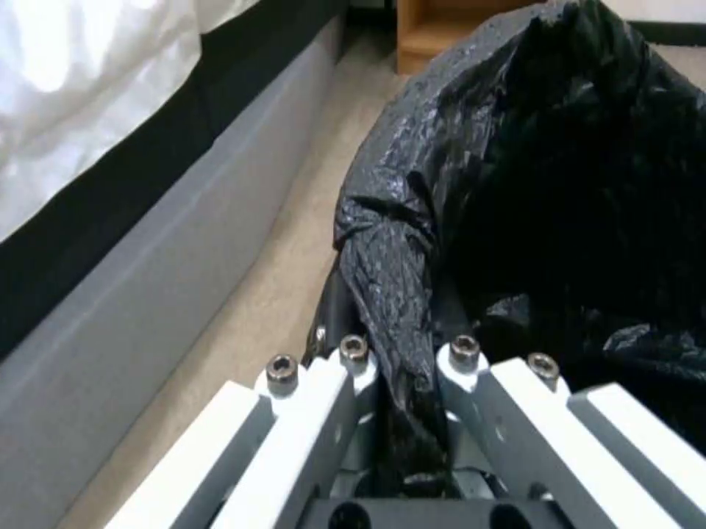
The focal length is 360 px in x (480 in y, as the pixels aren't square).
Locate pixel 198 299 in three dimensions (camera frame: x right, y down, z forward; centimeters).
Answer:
(-24.1, 4.3, 55.8)

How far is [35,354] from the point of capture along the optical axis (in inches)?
14.54

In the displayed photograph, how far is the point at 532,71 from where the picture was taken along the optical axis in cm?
14.6

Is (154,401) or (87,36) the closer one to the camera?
(87,36)

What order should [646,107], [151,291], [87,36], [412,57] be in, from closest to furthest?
[646,107]
[87,36]
[151,291]
[412,57]

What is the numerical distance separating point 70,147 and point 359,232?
353mm

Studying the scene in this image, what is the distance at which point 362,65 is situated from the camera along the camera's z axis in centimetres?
114.9

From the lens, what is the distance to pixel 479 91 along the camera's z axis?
0.138 metres

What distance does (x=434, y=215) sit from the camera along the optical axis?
0.413 ft

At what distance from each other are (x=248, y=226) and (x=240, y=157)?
0.096 metres

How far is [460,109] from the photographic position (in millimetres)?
135

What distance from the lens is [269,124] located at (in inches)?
26.35

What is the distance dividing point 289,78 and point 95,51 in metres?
0.444

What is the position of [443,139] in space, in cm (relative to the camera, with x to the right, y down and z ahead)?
(3.3, -3.4, 13.1)

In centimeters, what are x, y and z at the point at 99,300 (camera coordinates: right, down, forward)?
(-29.5, 3.4, 41.4)

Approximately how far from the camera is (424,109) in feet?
0.430

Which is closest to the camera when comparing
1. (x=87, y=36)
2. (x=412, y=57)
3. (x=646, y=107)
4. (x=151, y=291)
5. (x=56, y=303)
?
(x=646, y=107)

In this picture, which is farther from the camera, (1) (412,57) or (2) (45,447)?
(1) (412,57)

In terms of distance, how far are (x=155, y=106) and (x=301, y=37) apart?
44.5 centimetres

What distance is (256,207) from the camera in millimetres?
657

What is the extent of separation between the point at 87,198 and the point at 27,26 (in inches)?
5.81

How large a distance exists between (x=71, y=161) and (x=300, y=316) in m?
0.343

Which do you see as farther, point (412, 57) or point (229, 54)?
point (412, 57)
